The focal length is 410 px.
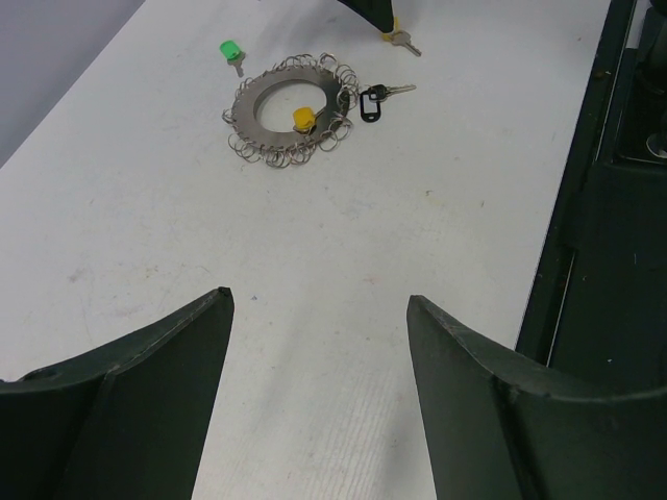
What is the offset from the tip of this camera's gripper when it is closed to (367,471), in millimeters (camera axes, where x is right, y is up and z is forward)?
(31, -139, 143)

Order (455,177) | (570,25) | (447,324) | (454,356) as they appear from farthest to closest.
(570,25)
(455,177)
(447,324)
(454,356)

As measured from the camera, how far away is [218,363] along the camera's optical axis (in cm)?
13.6

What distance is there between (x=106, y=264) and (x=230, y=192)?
0.517ft

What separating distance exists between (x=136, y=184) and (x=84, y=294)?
14.2 centimetres

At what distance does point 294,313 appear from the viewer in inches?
14.32

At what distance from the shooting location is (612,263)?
1.036 ft

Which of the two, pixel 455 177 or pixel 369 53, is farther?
pixel 369 53

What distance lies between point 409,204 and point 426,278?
0.253ft

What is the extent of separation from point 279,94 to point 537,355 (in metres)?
0.401

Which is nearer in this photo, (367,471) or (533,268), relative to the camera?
(367,471)

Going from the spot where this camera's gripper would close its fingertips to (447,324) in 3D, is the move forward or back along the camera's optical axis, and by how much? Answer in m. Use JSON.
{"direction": "back", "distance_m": 0.038}

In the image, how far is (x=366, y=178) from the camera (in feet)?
1.349

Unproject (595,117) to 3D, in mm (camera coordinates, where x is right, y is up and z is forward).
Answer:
(247, 129, 379)

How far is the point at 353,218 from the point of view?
0.393 metres

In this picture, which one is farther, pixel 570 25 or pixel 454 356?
pixel 570 25

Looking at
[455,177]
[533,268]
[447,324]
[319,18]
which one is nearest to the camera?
[447,324]

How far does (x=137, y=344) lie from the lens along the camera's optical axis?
93 mm

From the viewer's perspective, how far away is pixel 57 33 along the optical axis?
0.612m

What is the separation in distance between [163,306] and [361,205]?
0.715 ft

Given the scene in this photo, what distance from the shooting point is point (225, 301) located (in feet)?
0.471

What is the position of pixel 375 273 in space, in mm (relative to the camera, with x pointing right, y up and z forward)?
(39, -17, 362)

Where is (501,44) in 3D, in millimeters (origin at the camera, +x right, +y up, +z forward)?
(188, 233, 448)

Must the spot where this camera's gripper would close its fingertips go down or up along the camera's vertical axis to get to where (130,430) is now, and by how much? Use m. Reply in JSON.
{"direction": "down", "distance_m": 0.017}

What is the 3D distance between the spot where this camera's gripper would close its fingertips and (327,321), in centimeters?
20.7

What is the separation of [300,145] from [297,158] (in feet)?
0.049

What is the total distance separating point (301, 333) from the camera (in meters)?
0.353
